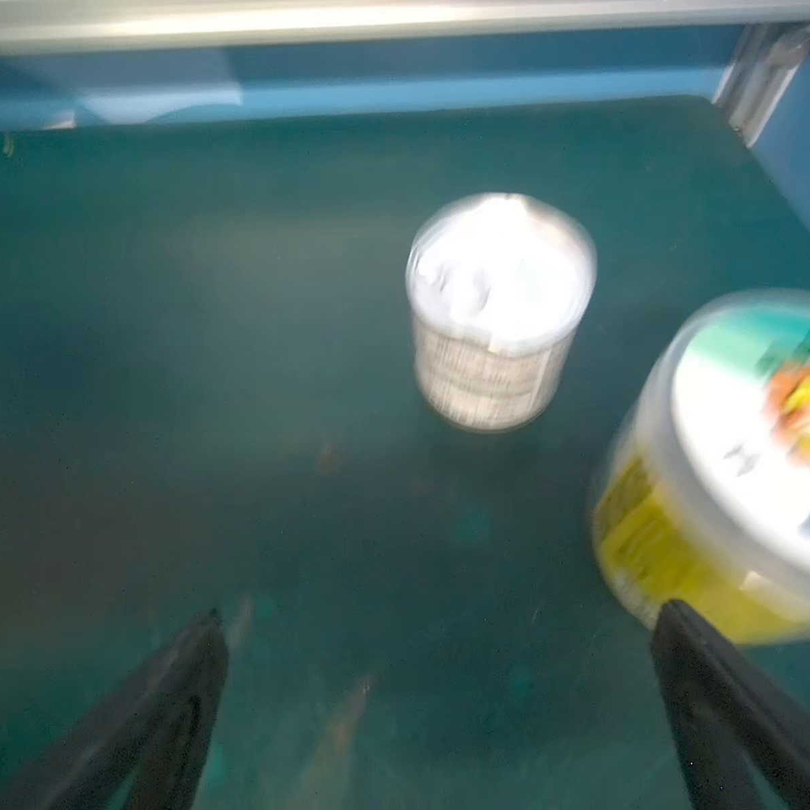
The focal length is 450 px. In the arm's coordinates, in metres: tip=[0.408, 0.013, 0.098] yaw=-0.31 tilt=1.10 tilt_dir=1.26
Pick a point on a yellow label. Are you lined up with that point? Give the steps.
Yellow label: at (655, 569)
Where the gripper would land if lowered straight down: (433, 684)
Gap right in the image ≈ 0.074 m
Gap up in the image ≈ 0.027 m
Image right, in the arm's axes = (cos(yaw), sin(yaw)) = (cos(-0.31), sin(-0.31)) = (0.952, -0.305)
Image up, in the arm's axes = (-sin(yaw), cos(yaw)) = (0.305, 0.952)
Move = gap right · image right + gap up · image up = 0.074 · (0.952, -0.305) + 0.027 · (0.305, 0.952) = (0.079, 0.003) m
Goal = tip + move = (0.408, 0.013) + (0.079, 0.003) = (0.487, 0.016) m
Distance to move = √(0.079² + 0.003²) = 0.079 m
Lined up (within 0.02 m)? 0.079 ≥ 0.02, so no
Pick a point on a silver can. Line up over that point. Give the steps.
Silver can: at (503, 257)
Where the gripper would land if lowered straight down: (433, 684)
Gap right in the image ≈ 0.031 m
Gap up in the image ≈ 0.143 m
Image right, in the arm's axes = (cos(yaw), sin(yaw)) = (cos(-0.31), sin(-0.31)) = (0.952, -0.305)
Image up, in the arm's axes = (-sin(yaw), cos(yaw)) = (0.305, 0.952)
Move = gap right · image right + gap up · image up = 0.031 · (0.952, -0.305) + 0.143 · (0.305, 0.952) = (0.073, 0.127) m
Goal = tip + move = (0.408, 0.013) + (0.073, 0.127) = (0.481, 0.140) m
Distance to move = √(0.073² + 0.127²) = 0.146 m
Already lined up (within 0.02 m)? 0.146 ≥ 0.02, so no
